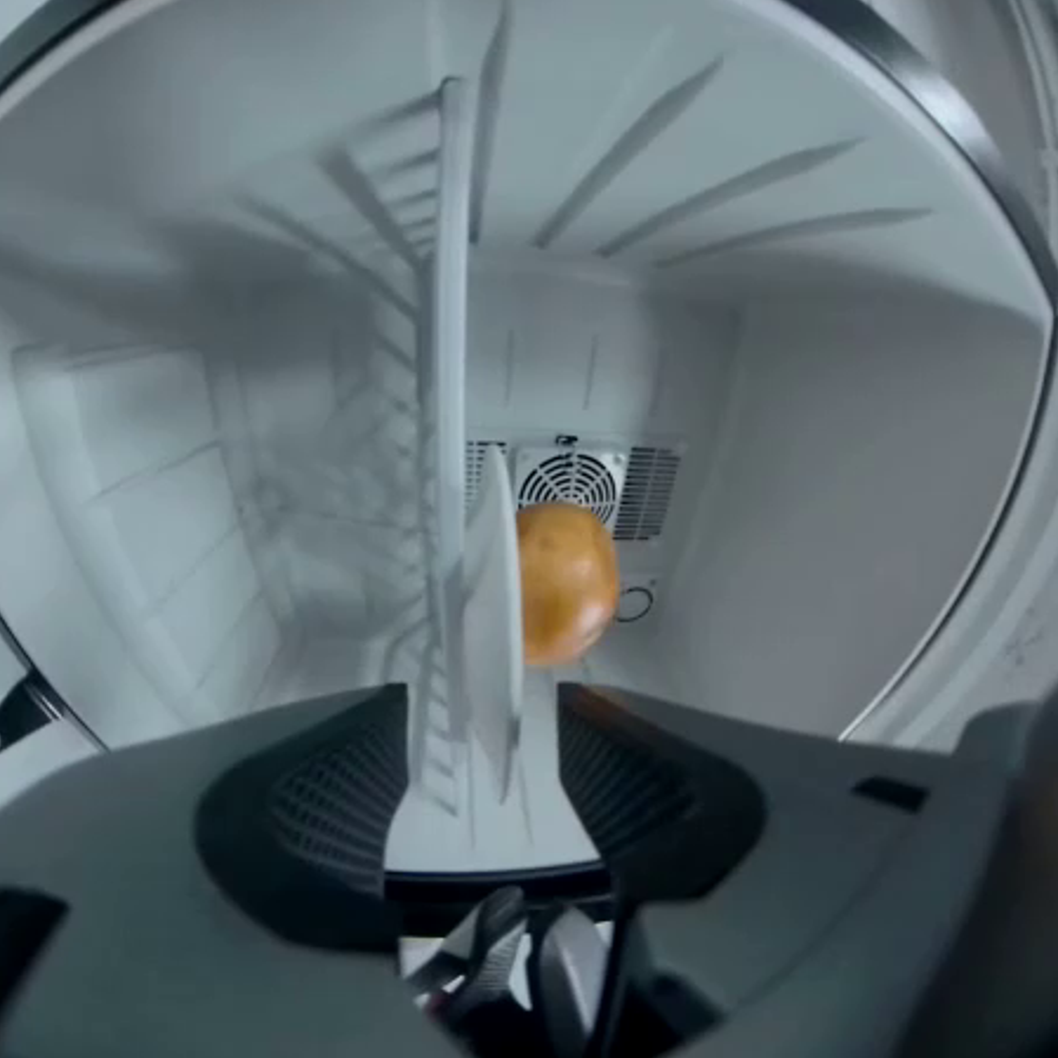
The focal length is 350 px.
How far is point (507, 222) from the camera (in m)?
0.14
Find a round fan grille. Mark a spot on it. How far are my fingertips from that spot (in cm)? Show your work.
Where the fingertips would meet: pixel (521, 676), depth ≈ 11.0 cm
Round fan grille: pixel (573, 477), depth ≈ 27.0 cm
Ahead = object depth - fingertip depth = 27.0 - 11.0 = 16.0 cm
Right of the fingertips ≈ 5.1 cm
Down from the fingertips ≈ -8.1 cm
Total distance = √(ahead² + right² + down²) = √(16.0² + 5.1² + (-8.1)²) = 18.6 cm
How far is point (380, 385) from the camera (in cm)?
23.7
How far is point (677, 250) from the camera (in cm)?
15.2
